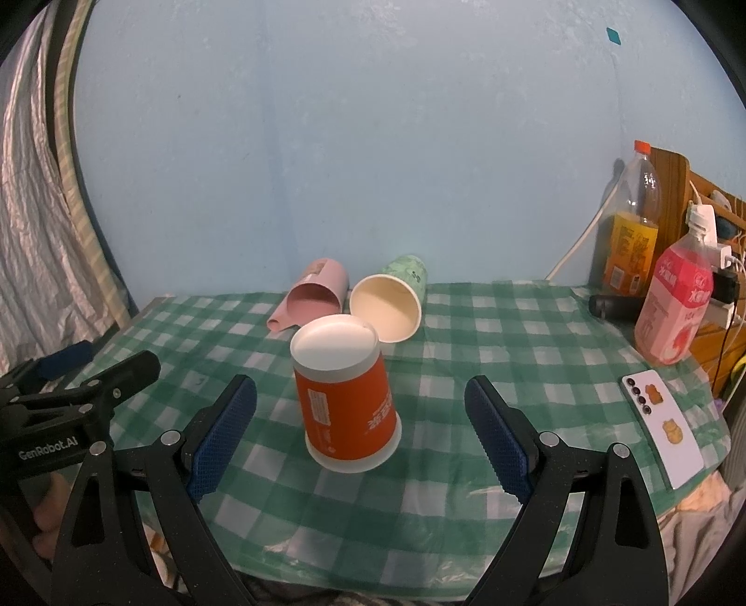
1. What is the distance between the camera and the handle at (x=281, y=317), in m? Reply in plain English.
The handle at (x=281, y=317) appears at a camera distance of 0.37 metres.
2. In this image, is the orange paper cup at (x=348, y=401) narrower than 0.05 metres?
nope
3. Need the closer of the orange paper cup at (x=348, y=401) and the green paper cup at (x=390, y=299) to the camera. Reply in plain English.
Of the green paper cup at (x=390, y=299) and the orange paper cup at (x=348, y=401), the one nearer the lens is the orange paper cup.
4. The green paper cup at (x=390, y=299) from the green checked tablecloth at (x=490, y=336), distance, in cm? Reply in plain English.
The segment joining the green paper cup at (x=390, y=299) and the green checked tablecloth at (x=490, y=336) has a length of 14 centimetres.
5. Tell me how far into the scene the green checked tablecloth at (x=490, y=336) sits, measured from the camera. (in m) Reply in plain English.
The green checked tablecloth at (x=490, y=336) sits 0.33 metres from the camera.
